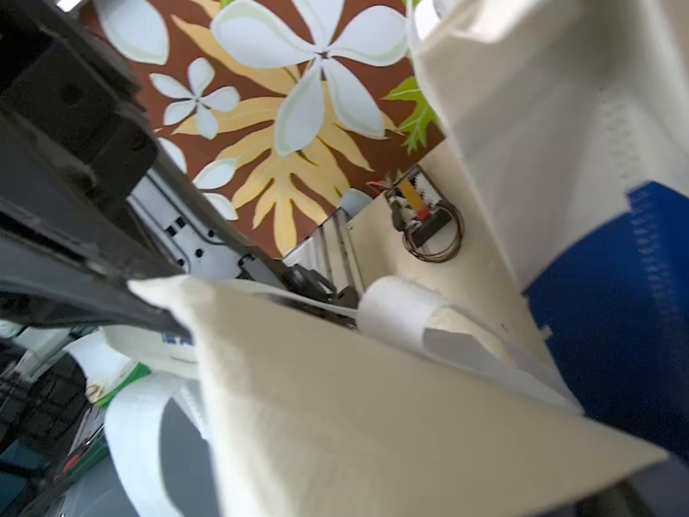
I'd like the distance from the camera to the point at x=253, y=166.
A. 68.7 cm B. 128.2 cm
A
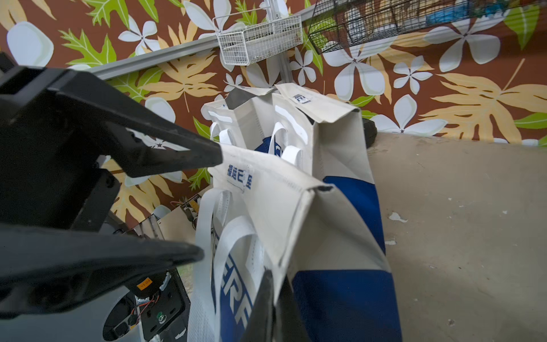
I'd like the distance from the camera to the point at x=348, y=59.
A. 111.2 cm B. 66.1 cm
B
